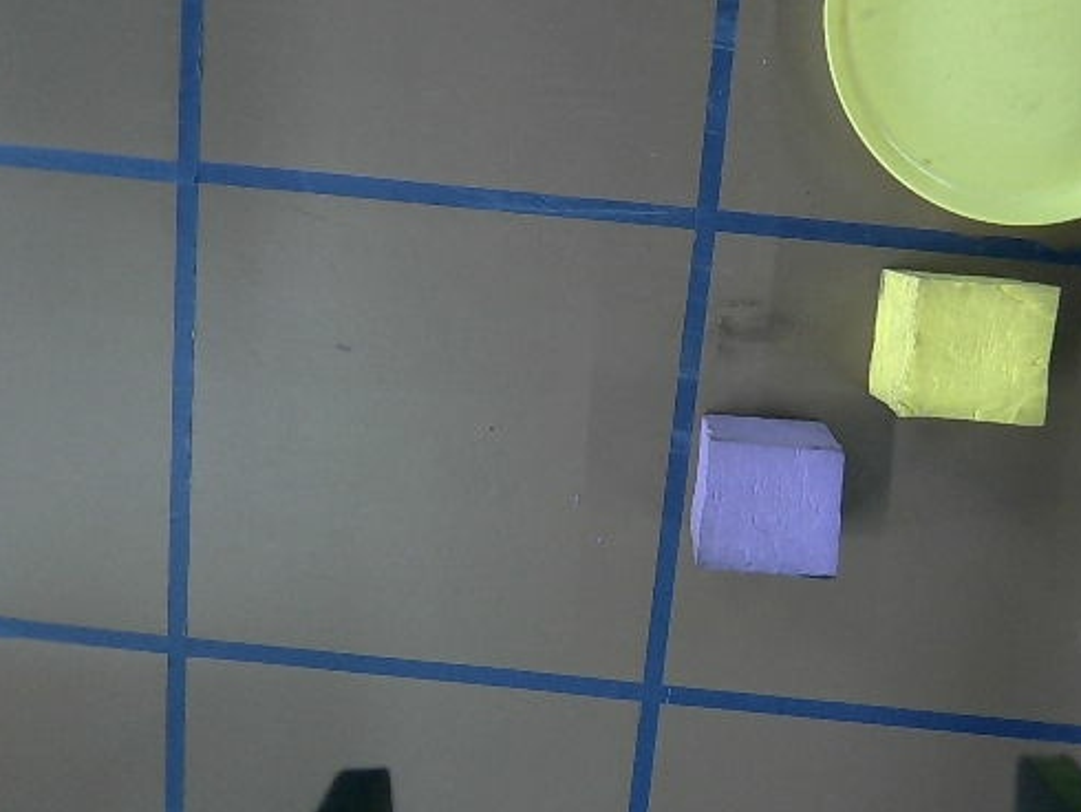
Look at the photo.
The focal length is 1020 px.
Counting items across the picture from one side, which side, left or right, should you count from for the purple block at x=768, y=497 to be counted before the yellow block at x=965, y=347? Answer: Left
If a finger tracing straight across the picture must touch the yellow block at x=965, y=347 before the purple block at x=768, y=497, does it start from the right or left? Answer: Right
